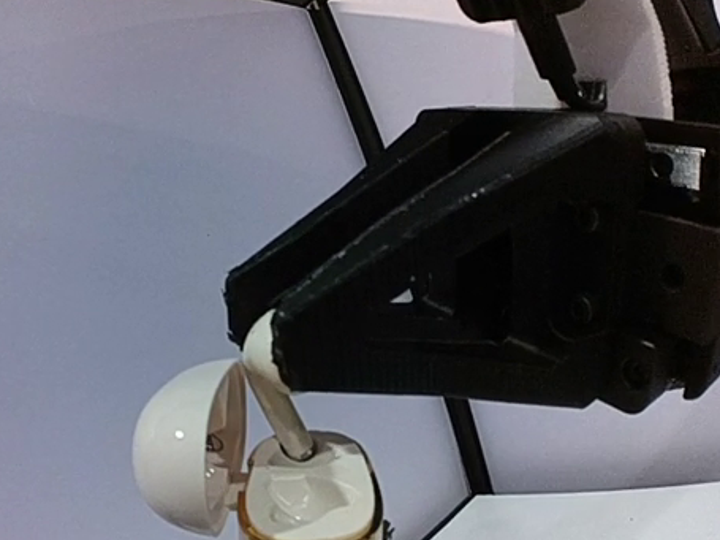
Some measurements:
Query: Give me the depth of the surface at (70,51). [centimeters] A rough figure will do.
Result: 57 centimeters
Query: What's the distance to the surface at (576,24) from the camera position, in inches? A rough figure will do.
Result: 5 inches
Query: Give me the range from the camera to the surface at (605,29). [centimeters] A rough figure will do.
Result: 13 centimeters
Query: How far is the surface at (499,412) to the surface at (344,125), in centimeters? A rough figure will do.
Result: 56 centimeters
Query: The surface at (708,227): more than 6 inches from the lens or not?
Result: No
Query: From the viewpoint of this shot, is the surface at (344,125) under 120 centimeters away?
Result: Yes
